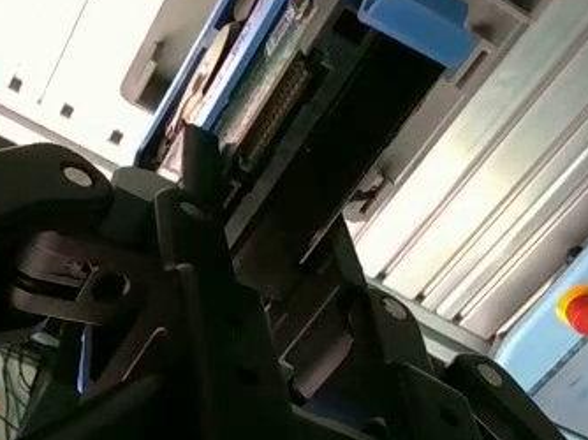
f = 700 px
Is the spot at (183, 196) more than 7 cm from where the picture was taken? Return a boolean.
True
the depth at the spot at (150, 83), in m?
0.473
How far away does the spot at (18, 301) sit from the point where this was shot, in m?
0.102
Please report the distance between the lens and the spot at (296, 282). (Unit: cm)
14.3
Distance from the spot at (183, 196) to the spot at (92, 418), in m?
0.053
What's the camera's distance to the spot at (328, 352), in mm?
129
